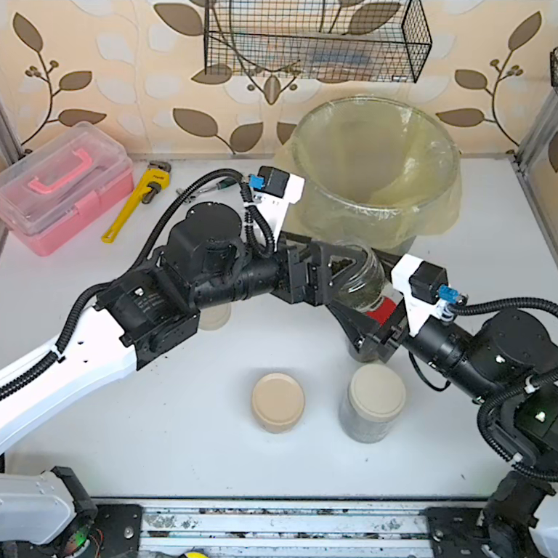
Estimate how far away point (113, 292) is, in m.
0.53
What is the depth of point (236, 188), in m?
1.18
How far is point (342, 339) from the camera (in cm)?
94.8
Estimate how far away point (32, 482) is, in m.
0.61
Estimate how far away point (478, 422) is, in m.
0.55
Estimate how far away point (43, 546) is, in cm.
63.8
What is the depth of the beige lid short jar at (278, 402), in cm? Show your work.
Actual size: about 8.5 cm
Edge pixels: (250, 402), (306, 402)
Size in pixels = 306 - 250 = 56 px
Focal length: about 530 px
Depth = focal length * actual size / size in pixels = 530 * 8.5 / 56 = 80.4 cm
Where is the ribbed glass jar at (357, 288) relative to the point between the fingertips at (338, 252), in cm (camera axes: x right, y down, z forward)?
1.4, 3.7, -4.4
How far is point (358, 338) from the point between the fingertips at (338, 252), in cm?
10.4
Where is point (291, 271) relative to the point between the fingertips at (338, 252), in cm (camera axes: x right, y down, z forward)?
-6.6, 1.4, -8.6
